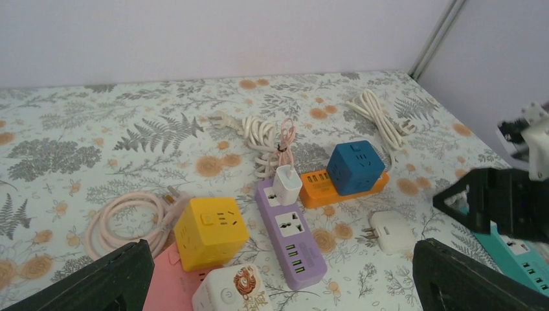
To line the gripper up with the blue cube located at (x=355, y=167), it needs to move 11 cm to the right.
From the end effector fingertips to the purple power strip located at (x=291, y=240) it is 29 cm.
In the pointing direction, the distance still to close between the jaws and the blue cube located at (x=355, y=167) is 29 cm.
